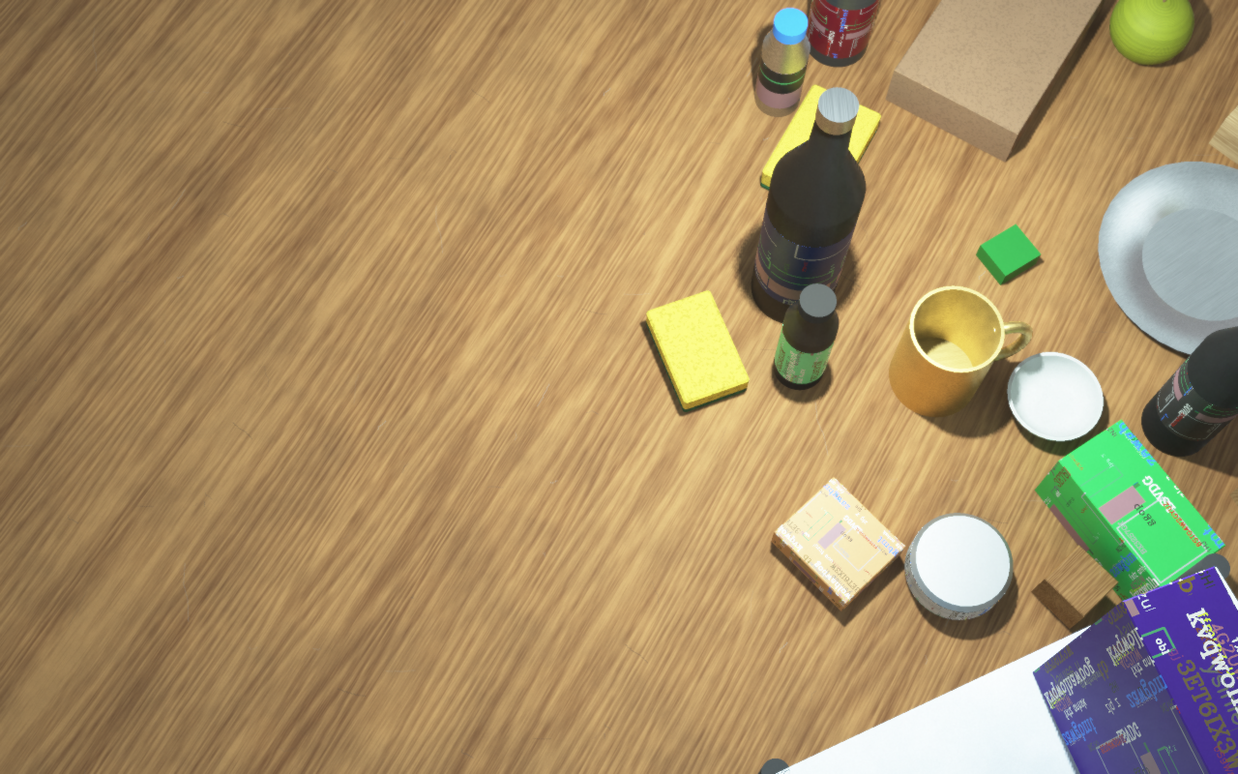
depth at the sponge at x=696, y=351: 1.32 m
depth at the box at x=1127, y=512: 1.21 m
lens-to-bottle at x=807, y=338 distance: 1.24 m
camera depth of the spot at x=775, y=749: 1.22 m
